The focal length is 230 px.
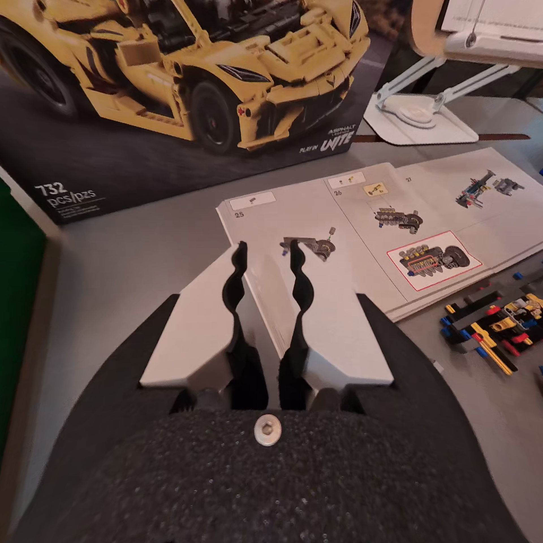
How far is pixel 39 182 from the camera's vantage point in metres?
0.183

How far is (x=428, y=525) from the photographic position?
0.125ft

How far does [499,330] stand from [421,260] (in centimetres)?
9.4

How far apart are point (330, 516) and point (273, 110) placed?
0.290 metres

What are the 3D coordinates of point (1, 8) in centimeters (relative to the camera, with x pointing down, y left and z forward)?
(-13.6, 14.0, 11.8)

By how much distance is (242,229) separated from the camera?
24.8 centimetres

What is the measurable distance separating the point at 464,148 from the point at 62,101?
1.871ft

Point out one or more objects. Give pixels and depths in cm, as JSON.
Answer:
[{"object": "grey table", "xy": [132, 264], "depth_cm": 21.2}, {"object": "brown strip", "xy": [499, 137], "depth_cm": 45.8}]

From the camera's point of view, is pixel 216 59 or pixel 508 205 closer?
pixel 216 59

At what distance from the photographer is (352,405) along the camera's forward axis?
0.208 ft

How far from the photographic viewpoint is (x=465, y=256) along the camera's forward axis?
26.2 cm

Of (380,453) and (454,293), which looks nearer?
(380,453)

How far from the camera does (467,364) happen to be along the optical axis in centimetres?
21.0

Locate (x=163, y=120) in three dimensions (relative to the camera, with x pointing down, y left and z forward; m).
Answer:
(-0.129, 0.092, 0.194)

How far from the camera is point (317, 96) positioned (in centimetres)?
25.2

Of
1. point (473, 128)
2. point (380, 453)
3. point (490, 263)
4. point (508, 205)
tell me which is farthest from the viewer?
point (473, 128)

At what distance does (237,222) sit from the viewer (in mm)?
252

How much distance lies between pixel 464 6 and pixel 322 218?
0.914 feet
